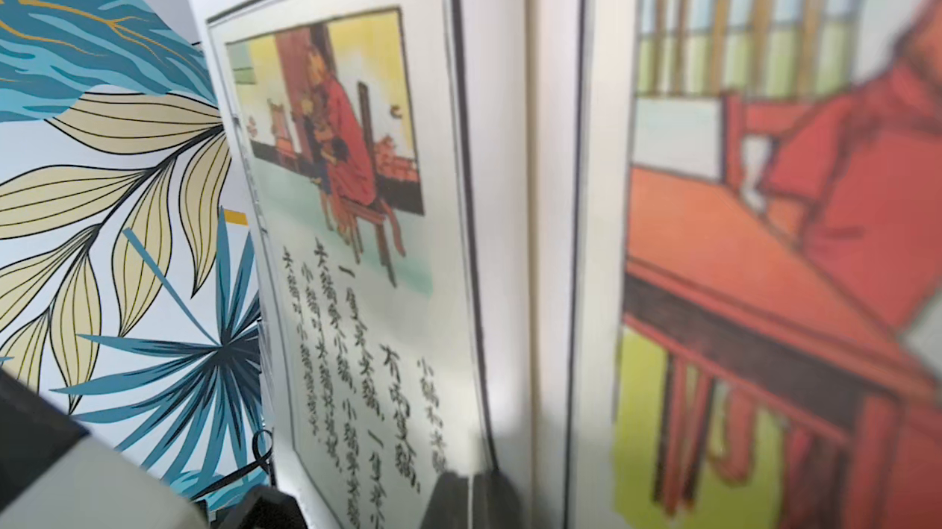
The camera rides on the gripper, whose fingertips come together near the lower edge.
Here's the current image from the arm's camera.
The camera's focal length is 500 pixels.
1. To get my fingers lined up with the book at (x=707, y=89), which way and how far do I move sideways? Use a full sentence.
The arm's lateral step to align the jaws with the book at (x=707, y=89) is 2.5 cm right.
